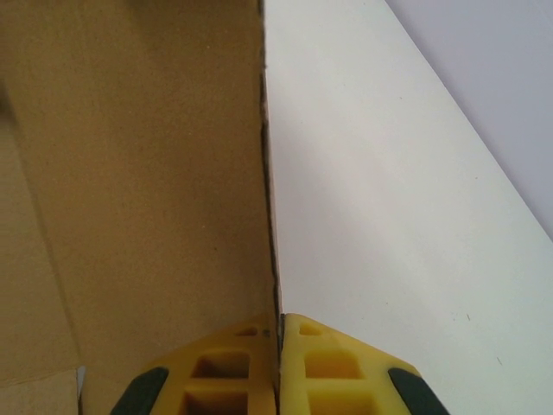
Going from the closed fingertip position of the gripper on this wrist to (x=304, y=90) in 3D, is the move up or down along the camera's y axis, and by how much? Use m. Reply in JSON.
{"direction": "up", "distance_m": 0.141}

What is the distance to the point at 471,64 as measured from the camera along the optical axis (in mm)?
426

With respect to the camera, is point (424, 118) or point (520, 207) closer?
point (424, 118)

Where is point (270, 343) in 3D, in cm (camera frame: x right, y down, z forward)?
(-0.2, 3.0, 7.4)

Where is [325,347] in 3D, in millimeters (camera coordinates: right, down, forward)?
(10, 30, 72)

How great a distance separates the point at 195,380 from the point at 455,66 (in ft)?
1.644

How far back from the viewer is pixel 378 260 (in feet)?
0.924

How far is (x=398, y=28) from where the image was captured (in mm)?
436

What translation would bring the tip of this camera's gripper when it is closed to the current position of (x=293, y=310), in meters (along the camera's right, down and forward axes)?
(0.009, 0.034, 0.134)

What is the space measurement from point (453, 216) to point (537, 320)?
0.514ft

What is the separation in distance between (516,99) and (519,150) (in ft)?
0.217

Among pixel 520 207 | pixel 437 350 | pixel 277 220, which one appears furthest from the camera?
pixel 520 207

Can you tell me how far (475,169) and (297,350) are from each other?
43.0cm

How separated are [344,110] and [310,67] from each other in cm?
5.1

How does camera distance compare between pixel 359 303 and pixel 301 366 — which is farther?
pixel 359 303

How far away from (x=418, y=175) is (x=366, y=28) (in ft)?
0.615

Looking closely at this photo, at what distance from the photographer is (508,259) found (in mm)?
386

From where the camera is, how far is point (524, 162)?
1.441 feet

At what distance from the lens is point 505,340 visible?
1.096 ft

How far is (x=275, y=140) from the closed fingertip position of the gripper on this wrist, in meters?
0.195

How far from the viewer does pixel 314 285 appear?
242 mm

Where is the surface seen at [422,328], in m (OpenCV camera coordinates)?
(0.121, 0.102, 0.282)

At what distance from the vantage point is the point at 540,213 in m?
0.458

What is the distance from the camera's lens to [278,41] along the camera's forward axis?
1.013ft

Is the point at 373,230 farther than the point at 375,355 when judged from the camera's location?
Yes

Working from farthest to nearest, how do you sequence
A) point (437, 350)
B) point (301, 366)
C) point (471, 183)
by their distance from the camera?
point (471, 183), point (437, 350), point (301, 366)

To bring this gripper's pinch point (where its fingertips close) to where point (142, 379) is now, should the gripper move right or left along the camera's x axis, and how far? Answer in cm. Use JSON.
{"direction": "left", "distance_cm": 2.5}
